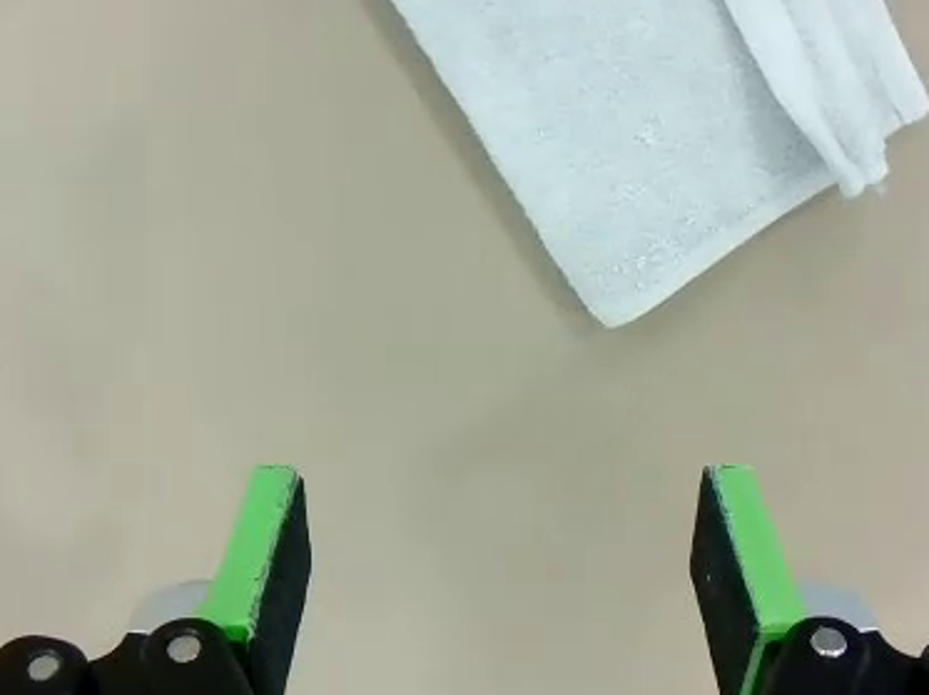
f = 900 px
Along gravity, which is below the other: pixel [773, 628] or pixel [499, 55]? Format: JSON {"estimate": "pixel [499, 55]"}
